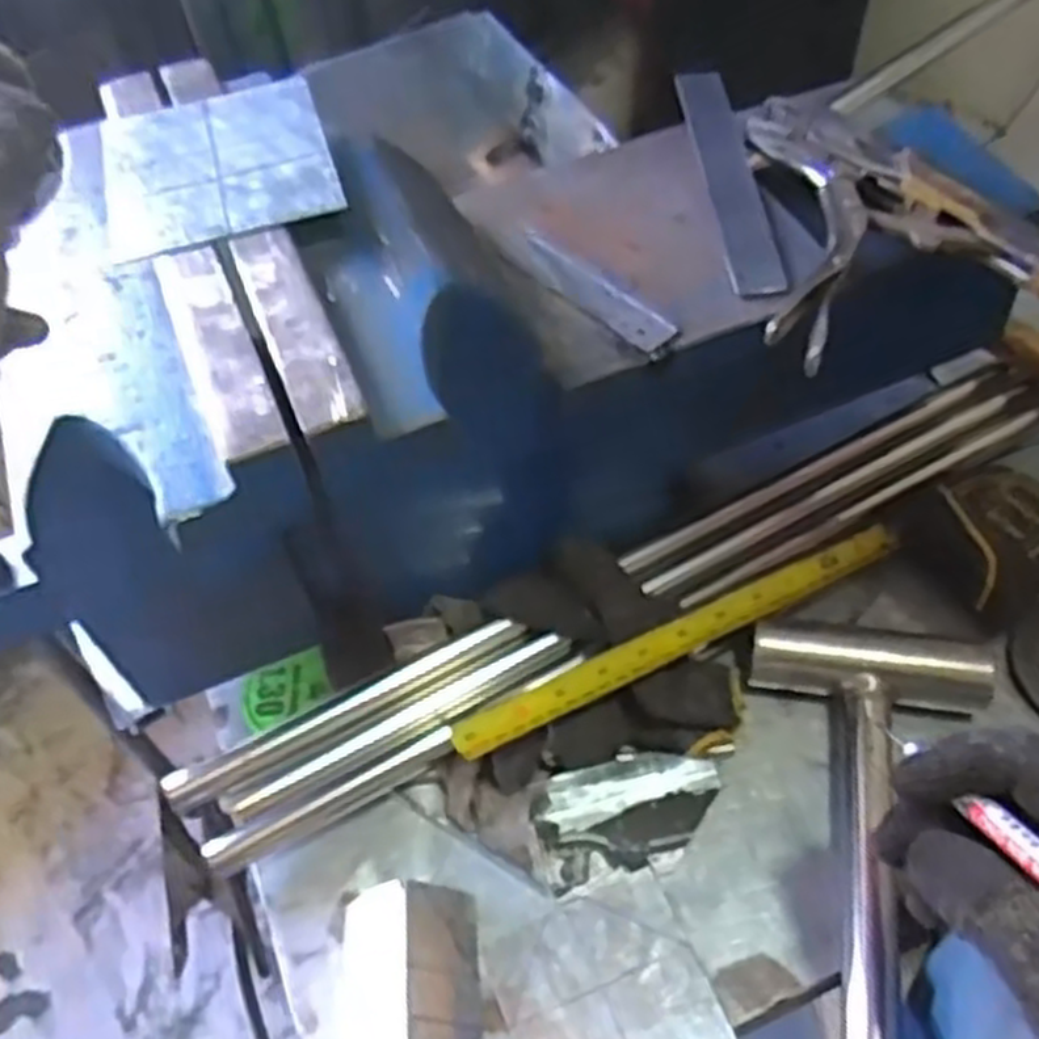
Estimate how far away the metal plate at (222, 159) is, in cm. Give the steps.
Edges: (105, 195), (327, 144)
Actual size ≈ 9.7 cm
Size in pixels = √((327 − 105)² + (195 − 144)²) = 228 px
Focal length ≈ 1050 px
Distance = focal length × actual size ÷ size in pixels = 1050 × 9.7 ÷ 228 = 44.7 cm
